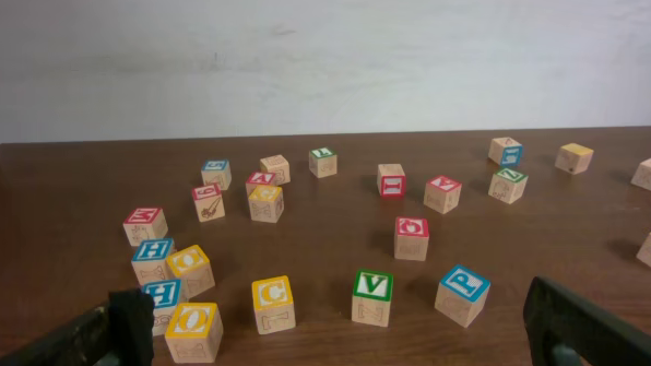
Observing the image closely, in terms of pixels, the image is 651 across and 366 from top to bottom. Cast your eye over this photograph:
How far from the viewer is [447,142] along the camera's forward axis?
0.59 metres

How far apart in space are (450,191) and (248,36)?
0.38 meters

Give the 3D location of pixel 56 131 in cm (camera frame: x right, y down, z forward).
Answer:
(-47.1, -9.0, 61.7)

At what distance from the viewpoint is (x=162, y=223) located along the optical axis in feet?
1.27

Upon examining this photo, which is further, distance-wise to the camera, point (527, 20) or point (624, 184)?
point (527, 20)

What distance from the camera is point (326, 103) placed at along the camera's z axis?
598mm

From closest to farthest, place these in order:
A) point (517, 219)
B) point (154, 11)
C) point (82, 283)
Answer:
point (82, 283)
point (517, 219)
point (154, 11)

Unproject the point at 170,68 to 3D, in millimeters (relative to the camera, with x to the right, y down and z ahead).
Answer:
(-247, -183, 564)

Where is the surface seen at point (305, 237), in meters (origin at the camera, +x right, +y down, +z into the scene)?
(-0.022, 0.059, 0.384)

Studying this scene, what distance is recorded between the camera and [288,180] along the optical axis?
1.594ft

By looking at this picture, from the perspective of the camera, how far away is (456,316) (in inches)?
11.24

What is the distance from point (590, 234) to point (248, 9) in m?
0.53

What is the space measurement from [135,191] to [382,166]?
328 mm

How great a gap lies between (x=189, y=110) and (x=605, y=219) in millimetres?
611

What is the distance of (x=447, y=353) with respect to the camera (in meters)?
0.27

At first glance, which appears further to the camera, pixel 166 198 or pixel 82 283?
pixel 166 198

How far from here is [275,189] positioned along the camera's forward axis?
410mm

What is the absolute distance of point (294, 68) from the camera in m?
0.57

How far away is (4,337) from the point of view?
285 millimetres

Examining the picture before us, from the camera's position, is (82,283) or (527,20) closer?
(82,283)

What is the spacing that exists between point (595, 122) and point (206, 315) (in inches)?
28.21

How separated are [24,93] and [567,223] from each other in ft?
2.68

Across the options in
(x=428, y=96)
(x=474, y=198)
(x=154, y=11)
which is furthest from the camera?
(x=428, y=96)
